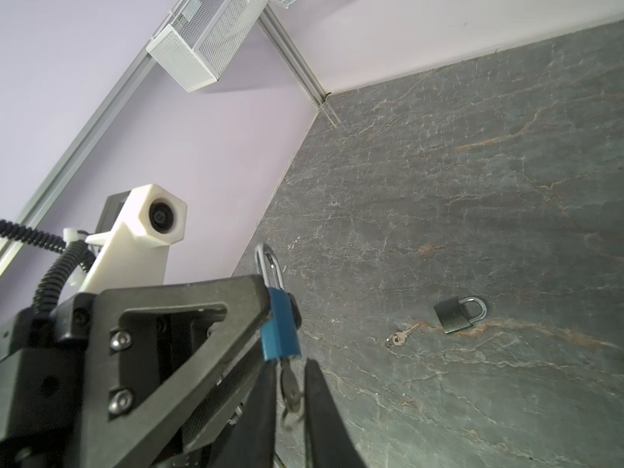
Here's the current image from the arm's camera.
Q1. Fingertips: closer than 0.4 metres to the small silver key? (yes/no)
A1. yes

